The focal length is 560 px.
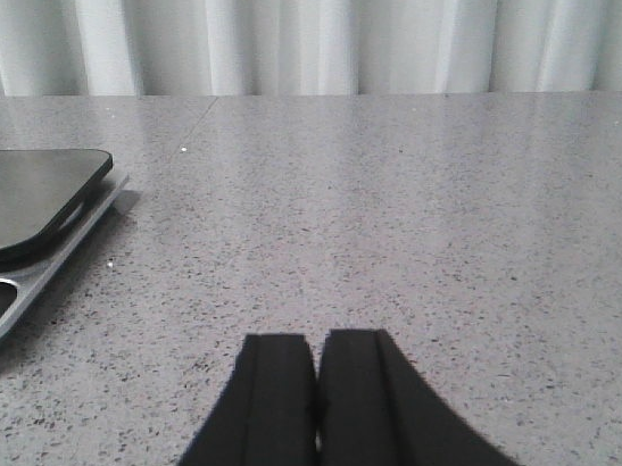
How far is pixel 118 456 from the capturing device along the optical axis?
0.202 meters

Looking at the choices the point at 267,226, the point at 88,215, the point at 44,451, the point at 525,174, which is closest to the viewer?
the point at 44,451

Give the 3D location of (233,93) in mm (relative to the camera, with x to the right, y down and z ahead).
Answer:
(-95, -172, 687)

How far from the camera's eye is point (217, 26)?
65.0 centimetres

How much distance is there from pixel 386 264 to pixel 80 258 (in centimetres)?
17.8

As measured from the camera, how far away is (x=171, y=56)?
68.7 centimetres

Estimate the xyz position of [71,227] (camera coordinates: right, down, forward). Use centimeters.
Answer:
(-13.4, -0.3, 31.2)

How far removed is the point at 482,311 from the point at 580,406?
6.6cm

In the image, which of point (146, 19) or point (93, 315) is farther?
point (146, 19)

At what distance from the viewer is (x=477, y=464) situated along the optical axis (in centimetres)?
6.8

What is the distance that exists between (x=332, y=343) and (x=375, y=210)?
0.282 metres

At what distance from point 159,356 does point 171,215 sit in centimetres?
14.9

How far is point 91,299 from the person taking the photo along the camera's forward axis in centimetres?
29.0

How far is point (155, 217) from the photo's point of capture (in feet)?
1.234

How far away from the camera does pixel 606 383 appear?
0.760 ft

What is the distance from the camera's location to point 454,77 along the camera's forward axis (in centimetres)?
67.6

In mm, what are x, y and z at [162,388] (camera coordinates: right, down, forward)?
(-61, 64, 232)

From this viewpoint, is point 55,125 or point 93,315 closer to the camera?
point 93,315

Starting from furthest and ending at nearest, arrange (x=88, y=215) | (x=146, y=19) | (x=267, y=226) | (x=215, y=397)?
(x=146, y=19) → (x=267, y=226) → (x=88, y=215) → (x=215, y=397)

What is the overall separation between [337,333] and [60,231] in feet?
0.790

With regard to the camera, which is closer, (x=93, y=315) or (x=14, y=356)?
(x=14, y=356)

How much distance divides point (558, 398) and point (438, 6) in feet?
1.778

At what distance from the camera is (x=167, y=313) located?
10.97 inches
